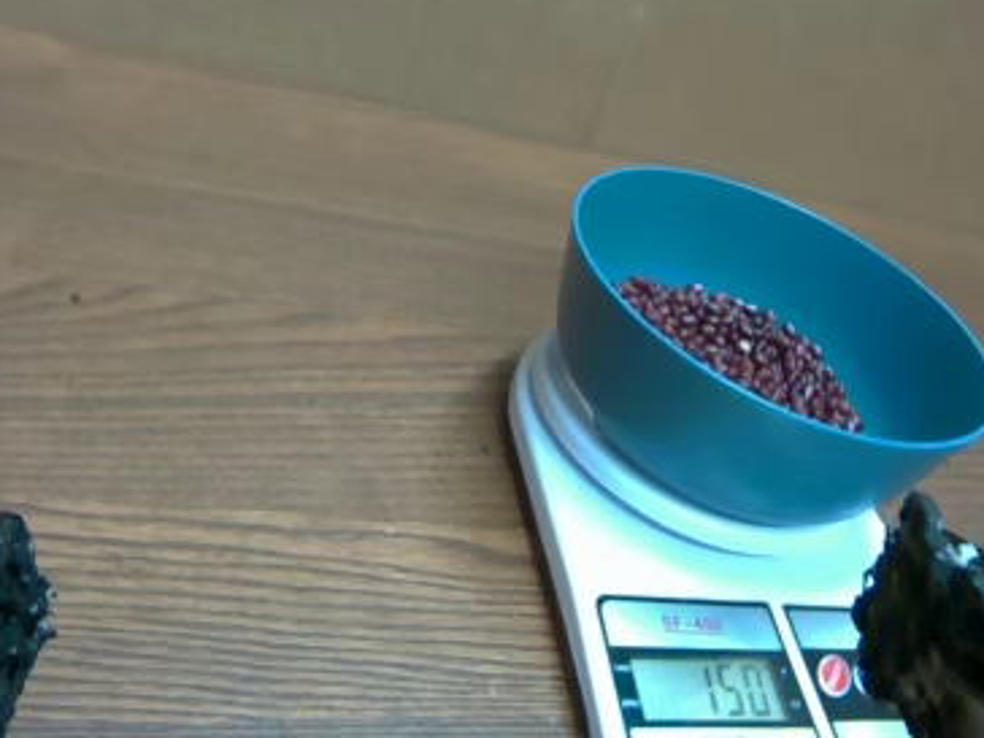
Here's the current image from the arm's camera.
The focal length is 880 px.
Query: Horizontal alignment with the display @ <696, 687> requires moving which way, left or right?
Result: right
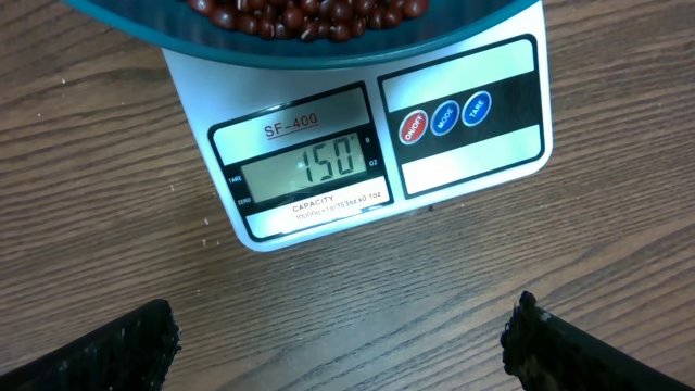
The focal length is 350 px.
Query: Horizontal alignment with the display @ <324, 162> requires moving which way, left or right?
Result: left
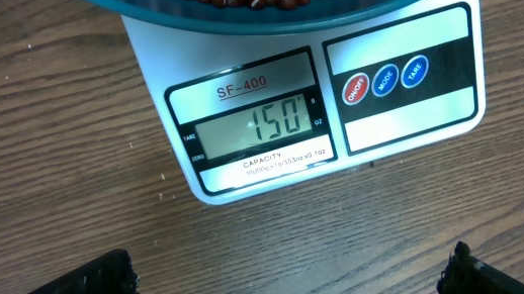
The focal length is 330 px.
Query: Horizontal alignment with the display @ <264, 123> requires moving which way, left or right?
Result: left
